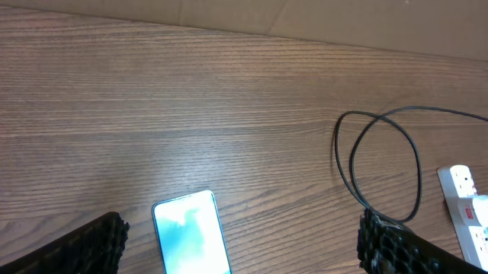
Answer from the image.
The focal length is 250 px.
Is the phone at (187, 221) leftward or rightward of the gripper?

left

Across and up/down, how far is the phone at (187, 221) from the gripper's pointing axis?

6.9 cm left, then 15.1 cm down

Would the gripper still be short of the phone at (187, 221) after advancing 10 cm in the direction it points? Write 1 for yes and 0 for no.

1

